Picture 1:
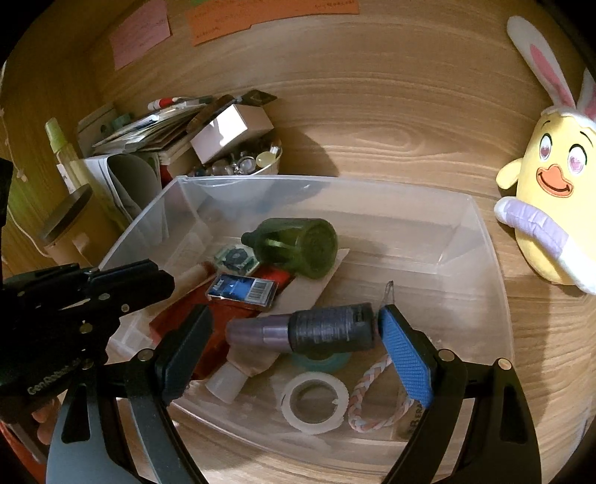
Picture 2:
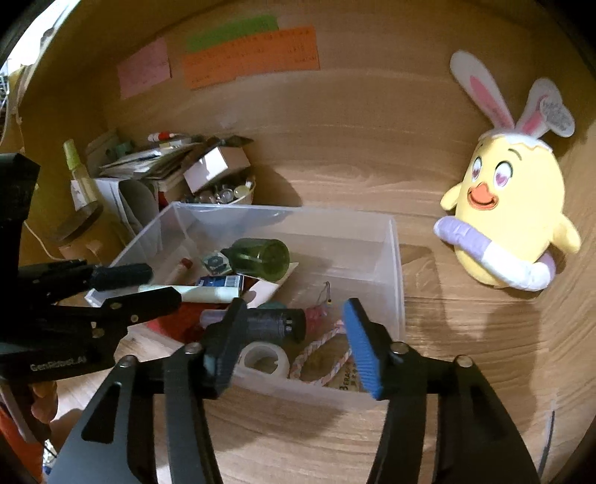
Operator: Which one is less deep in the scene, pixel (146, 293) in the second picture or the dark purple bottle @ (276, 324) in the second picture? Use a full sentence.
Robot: In the depth comparison of pixel (146, 293) in the second picture and the dark purple bottle @ (276, 324) in the second picture, the closer one is pixel (146, 293) in the second picture.
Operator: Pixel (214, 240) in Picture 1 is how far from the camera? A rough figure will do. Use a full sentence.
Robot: Relative to the camera, pixel (214, 240) in Picture 1 sits at a depth of 24 cm.
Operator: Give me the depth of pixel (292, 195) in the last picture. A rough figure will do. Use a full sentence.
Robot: The distance from the camera to pixel (292, 195) in the last picture comes out to 36 cm.
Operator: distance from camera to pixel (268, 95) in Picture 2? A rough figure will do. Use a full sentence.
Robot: Along the camera's viewing axis, pixel (268, 95) in Picture 2 is 26 cm out.
